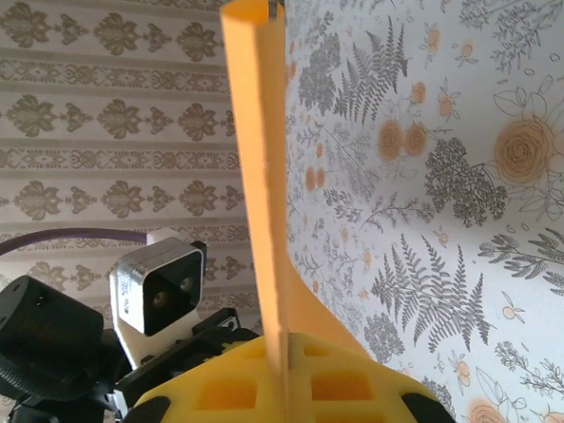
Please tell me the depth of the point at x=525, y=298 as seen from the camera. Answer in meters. 0.229
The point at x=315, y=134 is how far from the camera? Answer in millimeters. 547
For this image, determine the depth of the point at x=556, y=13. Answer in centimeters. 20.5
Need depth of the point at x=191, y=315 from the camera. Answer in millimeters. 242
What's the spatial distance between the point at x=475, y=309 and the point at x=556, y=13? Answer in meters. 0.193
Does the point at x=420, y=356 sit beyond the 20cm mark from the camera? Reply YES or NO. YES
